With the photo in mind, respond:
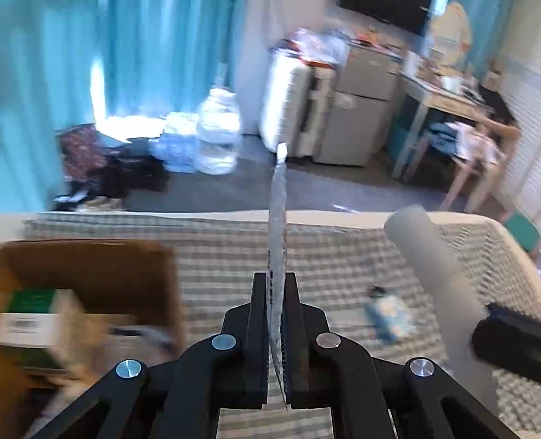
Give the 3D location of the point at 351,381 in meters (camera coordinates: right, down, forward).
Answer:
(0.020, 0.041, 0.067)

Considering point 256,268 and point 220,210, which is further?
point 220,210

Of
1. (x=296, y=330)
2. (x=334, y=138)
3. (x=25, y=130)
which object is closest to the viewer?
(x=296, y=330)

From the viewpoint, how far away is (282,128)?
1705mm

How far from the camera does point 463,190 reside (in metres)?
1.850

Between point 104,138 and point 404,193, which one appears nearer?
point 104,138

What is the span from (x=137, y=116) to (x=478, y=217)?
2.071 metres

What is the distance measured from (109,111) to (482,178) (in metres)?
2.527

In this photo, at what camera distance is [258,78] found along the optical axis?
1845 millimetres

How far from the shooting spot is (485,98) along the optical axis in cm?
183.3

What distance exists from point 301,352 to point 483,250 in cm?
72.9

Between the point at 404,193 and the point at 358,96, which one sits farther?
the point at 404,193

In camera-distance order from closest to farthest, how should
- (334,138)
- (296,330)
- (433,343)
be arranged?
(296,330), (433,343), (334,138)

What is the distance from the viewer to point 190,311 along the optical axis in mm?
403

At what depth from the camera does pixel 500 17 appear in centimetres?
158.1

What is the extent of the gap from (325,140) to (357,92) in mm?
367

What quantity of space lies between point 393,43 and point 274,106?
3.357 feet

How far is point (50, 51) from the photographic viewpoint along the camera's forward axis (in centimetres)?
99.8

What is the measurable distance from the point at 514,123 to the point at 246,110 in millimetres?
2120

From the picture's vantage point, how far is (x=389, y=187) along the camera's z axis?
192.3 centimetres

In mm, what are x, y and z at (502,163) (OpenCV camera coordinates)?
(1496, -340, 1520)

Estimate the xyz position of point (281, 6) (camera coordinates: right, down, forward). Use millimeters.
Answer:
(71, -1305, 1543)

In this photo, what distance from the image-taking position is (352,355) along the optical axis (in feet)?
0.250
